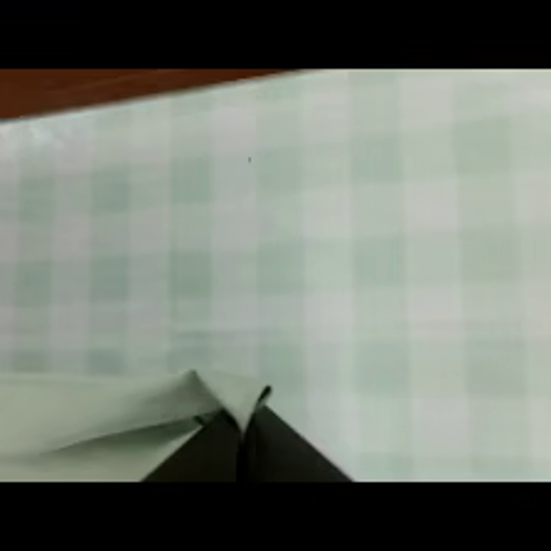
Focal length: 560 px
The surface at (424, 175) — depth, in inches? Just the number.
17.5

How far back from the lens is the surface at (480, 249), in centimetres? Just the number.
42.4

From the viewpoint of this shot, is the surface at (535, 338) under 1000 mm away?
yes

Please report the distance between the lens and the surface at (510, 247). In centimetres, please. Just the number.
41.8

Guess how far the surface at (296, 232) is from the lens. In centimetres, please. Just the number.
46.6

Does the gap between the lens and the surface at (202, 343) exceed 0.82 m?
no

